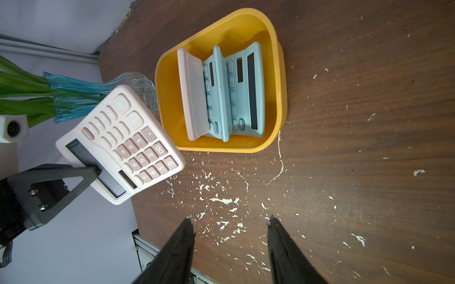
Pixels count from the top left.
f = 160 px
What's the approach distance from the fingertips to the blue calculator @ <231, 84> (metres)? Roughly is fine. 0.20
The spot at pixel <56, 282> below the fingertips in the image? yes
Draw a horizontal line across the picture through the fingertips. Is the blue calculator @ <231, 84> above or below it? above
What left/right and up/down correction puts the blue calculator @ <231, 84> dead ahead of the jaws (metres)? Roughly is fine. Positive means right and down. [0.00, -0.05]
